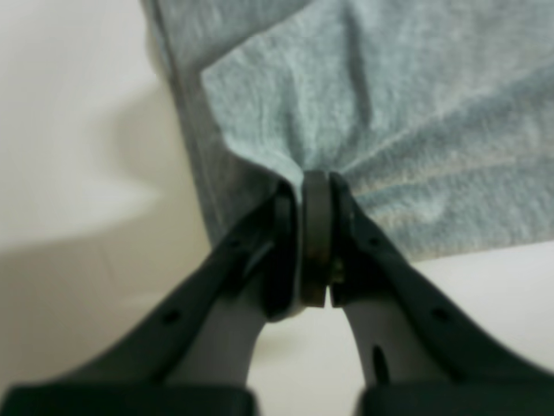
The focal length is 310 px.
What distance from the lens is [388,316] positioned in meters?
0.070

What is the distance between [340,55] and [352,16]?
1.6 cm

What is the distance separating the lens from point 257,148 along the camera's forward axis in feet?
0.391

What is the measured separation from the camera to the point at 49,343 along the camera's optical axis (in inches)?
6.42

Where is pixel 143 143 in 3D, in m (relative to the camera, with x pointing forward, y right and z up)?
(0.139, -0.056, 0.027)

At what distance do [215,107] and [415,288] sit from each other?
0.092 meters

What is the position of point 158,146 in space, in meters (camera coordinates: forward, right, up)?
(0.138, -0.049, 0.026)

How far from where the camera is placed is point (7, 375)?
0.171 meters

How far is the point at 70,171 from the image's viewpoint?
148 millimetres

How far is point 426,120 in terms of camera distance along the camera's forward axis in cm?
11.3

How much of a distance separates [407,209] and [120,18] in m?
0.138

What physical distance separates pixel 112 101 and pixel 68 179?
0.041 metres

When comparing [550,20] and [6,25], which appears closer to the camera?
[550,20]

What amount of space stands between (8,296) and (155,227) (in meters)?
0.087

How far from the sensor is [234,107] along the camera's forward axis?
0.388 feet

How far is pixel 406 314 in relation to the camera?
61 mm

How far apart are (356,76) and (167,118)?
7.8cm

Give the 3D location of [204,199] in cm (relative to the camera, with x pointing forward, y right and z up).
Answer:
(13.4, -2.9, 0.4)

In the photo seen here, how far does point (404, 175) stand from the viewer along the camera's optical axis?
0.375 ft
